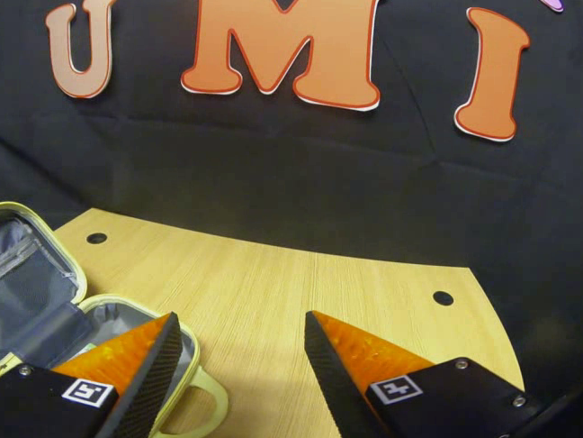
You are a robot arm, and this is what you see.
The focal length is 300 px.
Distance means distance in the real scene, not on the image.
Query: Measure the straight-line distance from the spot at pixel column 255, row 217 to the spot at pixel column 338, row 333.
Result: 525 millimeters.
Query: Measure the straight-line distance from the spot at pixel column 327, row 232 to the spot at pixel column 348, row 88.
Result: 343 millimeters.
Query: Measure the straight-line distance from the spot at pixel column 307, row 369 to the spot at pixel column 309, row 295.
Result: 186 millimeters.
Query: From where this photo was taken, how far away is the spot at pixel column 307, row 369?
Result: 395 millimeters.
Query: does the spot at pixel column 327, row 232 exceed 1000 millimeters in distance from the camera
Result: No.
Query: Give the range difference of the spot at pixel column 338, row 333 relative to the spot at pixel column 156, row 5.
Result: -235 millimeters.
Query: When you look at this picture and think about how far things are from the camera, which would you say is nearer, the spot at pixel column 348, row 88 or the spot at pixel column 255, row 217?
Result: The spot at pixel column 348, row 88.
